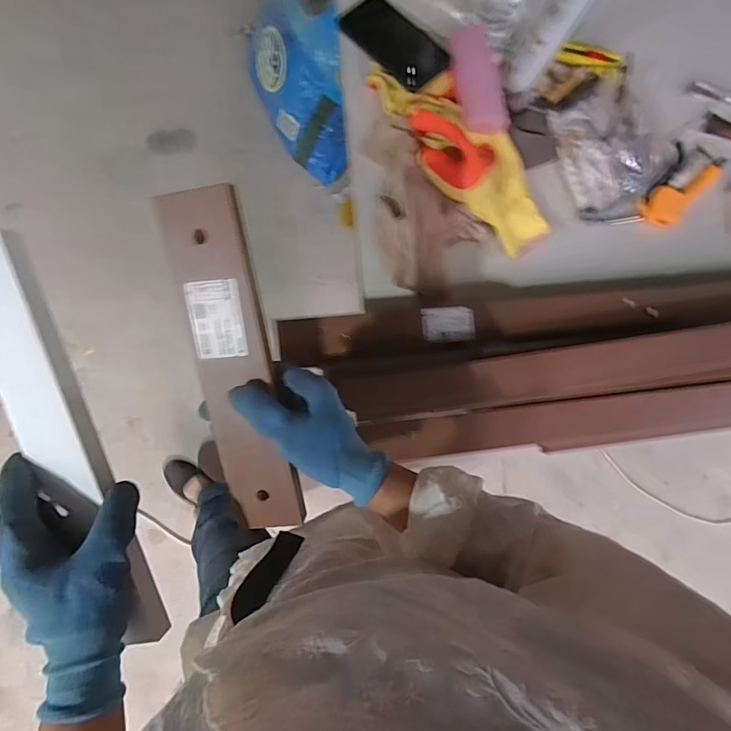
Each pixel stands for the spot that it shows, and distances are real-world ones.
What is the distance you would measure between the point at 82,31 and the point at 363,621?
7.076 feet

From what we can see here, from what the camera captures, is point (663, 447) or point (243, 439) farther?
point (663, 447)

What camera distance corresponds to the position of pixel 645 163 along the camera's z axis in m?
0.640

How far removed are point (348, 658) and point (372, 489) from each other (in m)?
0.135

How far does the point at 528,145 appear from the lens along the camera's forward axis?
61.4 centimetres

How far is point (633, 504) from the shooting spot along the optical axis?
1.519 m

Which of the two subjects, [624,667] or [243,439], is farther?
[243,439]

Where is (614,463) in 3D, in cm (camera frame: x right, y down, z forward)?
(88.4, 34.8, 154.2)

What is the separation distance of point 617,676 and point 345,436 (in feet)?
0.744

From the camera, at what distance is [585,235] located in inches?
26.29

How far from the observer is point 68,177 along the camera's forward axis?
147.8 centimetres

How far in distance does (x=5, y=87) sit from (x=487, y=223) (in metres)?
1.905

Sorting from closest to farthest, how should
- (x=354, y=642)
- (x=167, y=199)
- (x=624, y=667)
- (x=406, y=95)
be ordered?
1. (x=624, y=667)
2. (x=354, y=642)
3. (x=167, y=199)
4. (x=406, y=95)

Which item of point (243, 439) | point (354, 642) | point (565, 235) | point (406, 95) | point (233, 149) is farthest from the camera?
point (233, 149)

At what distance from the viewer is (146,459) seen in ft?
4.446

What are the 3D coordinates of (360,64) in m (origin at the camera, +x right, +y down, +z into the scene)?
(-0.008, -0.417, 0.604)

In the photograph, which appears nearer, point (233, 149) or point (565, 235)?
point (565, 235)

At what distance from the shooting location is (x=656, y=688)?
0.172 m

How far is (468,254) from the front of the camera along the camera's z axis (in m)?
0.622

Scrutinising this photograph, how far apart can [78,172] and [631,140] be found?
1646mm

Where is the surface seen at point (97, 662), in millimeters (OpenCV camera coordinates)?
(-187, 207, 298)

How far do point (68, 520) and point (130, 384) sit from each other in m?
1.175

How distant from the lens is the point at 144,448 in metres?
1.358
